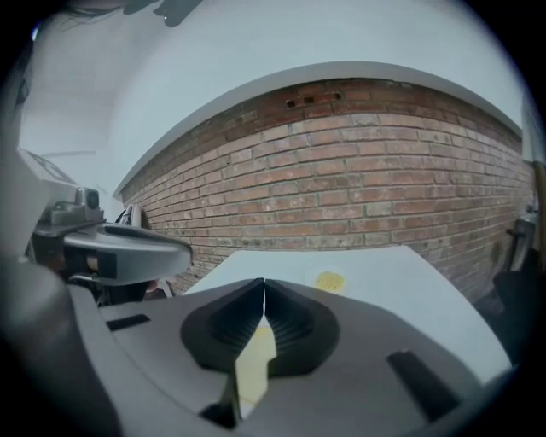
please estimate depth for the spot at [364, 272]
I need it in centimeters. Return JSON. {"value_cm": 32.7}
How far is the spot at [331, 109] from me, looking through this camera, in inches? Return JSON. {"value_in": 14.8}
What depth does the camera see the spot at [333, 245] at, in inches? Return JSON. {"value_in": 19.3}
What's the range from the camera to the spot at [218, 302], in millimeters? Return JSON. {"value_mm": 67}
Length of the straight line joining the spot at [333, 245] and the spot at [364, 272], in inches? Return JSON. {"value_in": 6.9}
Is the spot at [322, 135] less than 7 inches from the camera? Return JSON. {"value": false}
